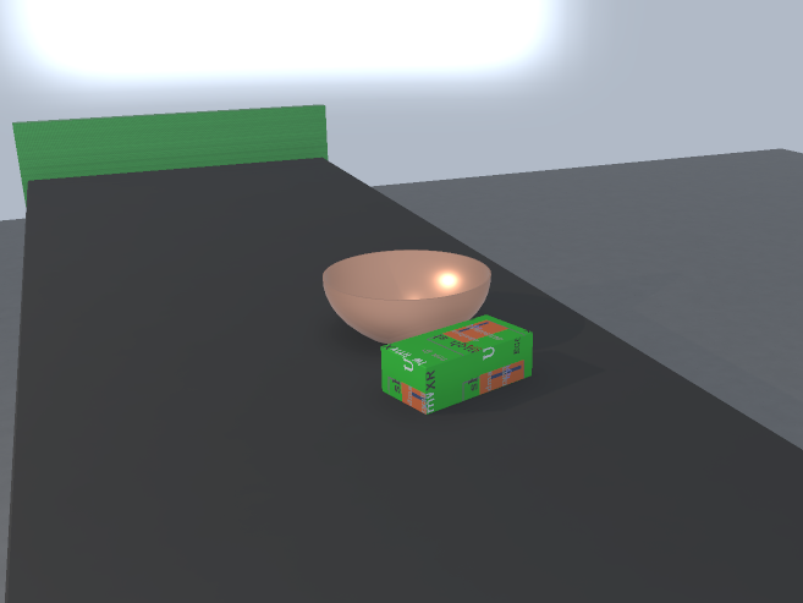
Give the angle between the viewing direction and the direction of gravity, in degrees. approximately 71 degrees
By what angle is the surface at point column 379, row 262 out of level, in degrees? approximately 80 degrees
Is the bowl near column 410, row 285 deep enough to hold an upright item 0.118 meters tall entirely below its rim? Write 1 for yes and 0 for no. 0
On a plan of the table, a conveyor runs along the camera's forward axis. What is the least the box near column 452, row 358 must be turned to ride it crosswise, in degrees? approximately 37 degrees
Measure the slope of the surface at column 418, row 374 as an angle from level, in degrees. approximately 90 degrees
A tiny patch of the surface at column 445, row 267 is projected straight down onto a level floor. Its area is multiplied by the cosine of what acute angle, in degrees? approximately 74 degrees
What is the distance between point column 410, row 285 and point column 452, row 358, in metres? approximately 0.261 meters
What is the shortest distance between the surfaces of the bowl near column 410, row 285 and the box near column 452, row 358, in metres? approximately 0.024 meters
